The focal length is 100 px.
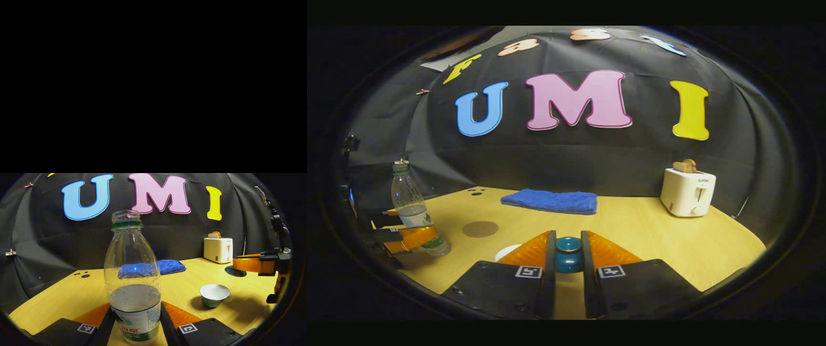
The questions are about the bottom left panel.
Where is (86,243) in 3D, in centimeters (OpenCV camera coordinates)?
(-36.9, -9.9, 48.6)

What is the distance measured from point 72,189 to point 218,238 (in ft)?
3.129

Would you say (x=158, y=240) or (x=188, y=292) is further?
(x=158, y=240)

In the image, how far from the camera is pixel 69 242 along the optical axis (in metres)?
0.450

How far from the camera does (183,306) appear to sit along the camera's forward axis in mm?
249

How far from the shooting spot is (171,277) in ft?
1.497

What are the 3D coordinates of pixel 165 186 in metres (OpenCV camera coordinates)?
(0.090, -0.458, 0.445)

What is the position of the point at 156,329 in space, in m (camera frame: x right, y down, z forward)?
(0.009, 0.111, 0.114)

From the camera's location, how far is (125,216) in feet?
0.292

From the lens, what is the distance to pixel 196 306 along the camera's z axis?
240 millimetres

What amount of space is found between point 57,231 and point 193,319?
0.722m

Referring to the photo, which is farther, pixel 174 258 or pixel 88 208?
pixel 174 258

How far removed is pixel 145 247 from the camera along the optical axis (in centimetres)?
9.9

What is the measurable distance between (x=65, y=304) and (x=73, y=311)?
0.064m

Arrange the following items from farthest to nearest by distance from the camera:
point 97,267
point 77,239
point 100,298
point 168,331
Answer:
1. point 97,267
2. point 77,239
3. point 100,298
4. point 168,331

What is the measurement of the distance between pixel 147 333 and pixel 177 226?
1.949 ft

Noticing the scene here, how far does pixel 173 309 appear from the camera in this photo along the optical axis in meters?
0.118

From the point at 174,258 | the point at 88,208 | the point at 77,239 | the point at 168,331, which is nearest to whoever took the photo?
the point at 168,331

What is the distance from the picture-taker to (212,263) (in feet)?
1.974

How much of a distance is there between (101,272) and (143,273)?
531 mm

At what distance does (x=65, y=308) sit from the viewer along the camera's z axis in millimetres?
201

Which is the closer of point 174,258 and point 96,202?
point 96,202

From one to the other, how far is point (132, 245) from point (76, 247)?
1.891 ft
